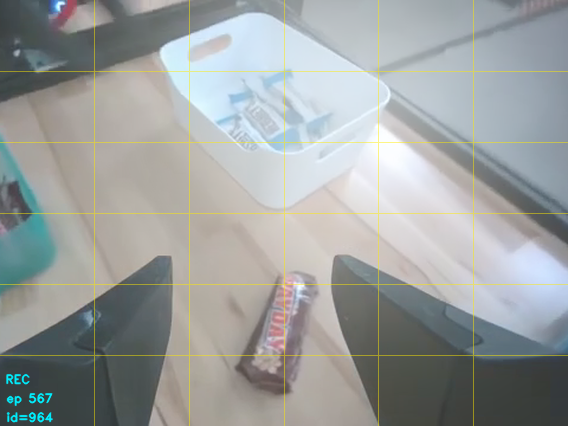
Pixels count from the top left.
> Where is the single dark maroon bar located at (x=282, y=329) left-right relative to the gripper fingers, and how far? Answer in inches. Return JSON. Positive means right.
{"right_in": 1.1}
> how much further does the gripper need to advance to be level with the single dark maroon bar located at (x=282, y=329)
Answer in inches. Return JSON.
{"estimate_in": 4.8}
